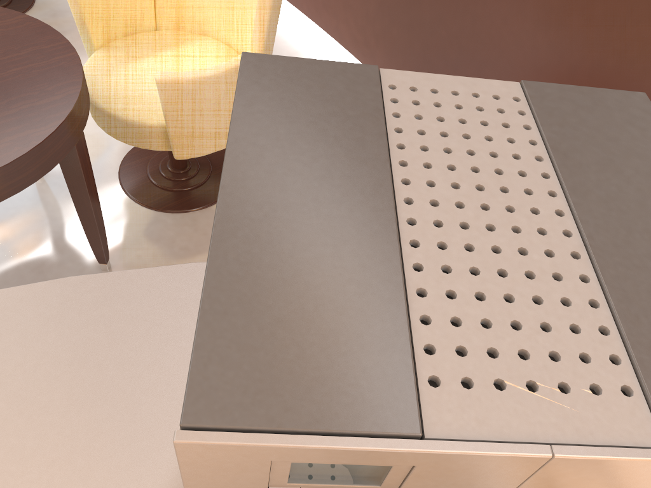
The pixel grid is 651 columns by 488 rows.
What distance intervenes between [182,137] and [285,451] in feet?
5.55

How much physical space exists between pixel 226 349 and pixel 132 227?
2010 millimetres

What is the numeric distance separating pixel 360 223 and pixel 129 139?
69.0 inches

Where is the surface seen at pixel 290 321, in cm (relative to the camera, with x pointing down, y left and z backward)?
(3, 1, -23)

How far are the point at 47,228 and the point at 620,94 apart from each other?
6.80ft

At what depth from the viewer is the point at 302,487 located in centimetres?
23

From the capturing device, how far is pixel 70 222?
208cm

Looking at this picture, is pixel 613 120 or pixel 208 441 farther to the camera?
pixel 613 120

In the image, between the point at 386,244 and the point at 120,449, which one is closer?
the point at 386,244

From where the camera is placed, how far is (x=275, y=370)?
0.21 meters

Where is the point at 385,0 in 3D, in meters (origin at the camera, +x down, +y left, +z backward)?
(-1.09, -0.27, -2.51)

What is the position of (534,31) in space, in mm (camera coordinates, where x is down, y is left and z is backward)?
(-705, -693, -1870)

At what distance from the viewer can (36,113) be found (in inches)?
56.4

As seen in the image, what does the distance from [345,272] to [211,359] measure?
0.07 m

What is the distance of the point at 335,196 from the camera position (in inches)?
10.9

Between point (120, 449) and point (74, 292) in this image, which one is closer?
point (120, 449)

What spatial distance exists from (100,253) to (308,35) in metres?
1.85

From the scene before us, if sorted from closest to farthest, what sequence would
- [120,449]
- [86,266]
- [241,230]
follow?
[241,230]
[120,449]
[86,266]

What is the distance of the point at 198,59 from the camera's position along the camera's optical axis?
2.05 meters

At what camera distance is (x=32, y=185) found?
218 centimetres

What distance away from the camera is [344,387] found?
0.21 metres

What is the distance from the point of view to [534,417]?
0.21 meters

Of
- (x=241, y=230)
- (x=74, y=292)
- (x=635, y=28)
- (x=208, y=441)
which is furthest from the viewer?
(x=635, y=28)
